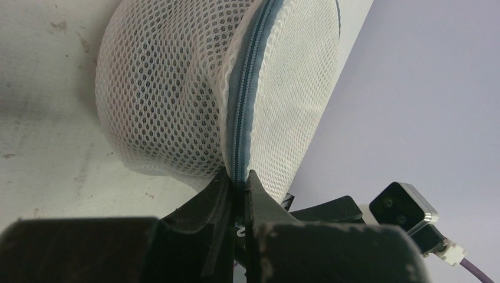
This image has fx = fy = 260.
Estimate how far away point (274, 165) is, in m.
0.173
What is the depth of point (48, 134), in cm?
17.2
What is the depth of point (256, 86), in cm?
10.8
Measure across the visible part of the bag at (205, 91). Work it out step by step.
Actual size ≈ 16.5 cm
Edge pixels: (96, 82), (326, 103)
Size in pixels = √((326 - 96)² + (103 - 82)²) = 231 px
